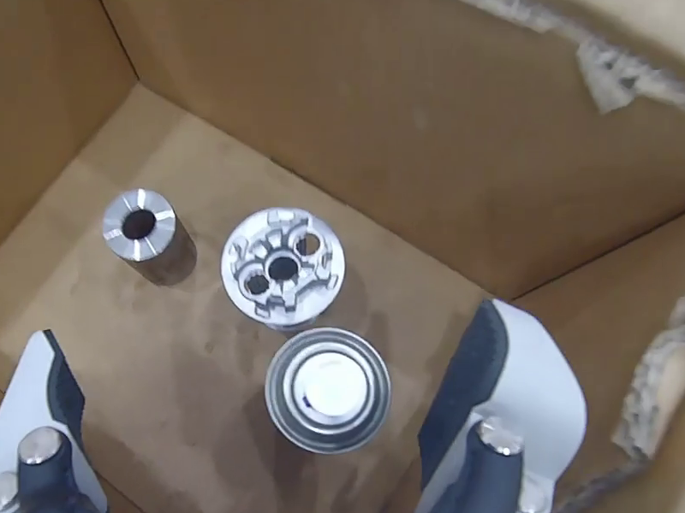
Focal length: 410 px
Could you check if the short metal cylinder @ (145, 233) is to the left or right of the box @ (552, 80) in this image?
left
The short metal cylinder remains still. In the picture, must the box @ (552, 80) travel down or up to get to it?
down
Is the short metal cylinder over 2.5 inches wide? Reply YES or NO.
NO
Is the box @ (552, 80) farther from or closer to the camera than the short metal cylinder? State which.
closer
